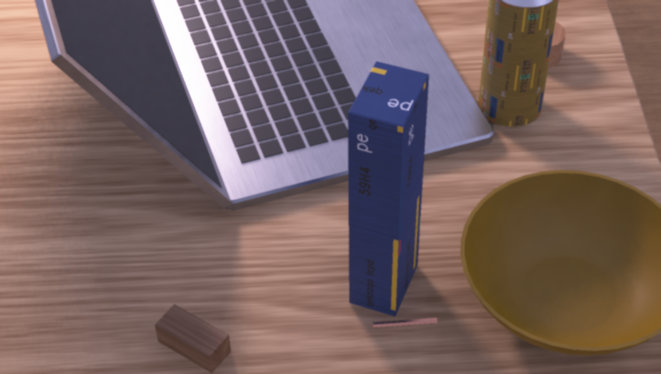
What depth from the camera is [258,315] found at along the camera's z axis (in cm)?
87.1

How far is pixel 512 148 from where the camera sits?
0.98 metres

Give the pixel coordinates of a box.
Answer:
(386, 185)

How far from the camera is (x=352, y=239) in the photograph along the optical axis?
82.2cm

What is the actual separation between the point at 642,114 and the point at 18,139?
0.52m

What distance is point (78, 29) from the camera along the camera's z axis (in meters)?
0.84

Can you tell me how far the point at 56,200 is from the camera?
3.115ft

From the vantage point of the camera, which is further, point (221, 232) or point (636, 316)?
point (221, 232)

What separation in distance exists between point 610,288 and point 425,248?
0.458 ft

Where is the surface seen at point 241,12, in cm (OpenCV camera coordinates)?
(-8.0, -15.7, 108.4)

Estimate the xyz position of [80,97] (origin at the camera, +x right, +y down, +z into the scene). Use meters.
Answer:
(-0.214, -0.077, 1.030)

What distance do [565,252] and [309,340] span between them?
0.20 m

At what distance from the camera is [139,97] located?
2.869 ft

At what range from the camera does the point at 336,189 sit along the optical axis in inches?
37.51

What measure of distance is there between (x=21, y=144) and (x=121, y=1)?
0.472ft

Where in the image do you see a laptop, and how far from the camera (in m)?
(254, 82), 1.021 m

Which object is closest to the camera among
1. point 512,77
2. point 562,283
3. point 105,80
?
point 105,80

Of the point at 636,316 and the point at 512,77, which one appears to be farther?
the point at 512,77

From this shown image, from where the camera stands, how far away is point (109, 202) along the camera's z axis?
0.95 meters
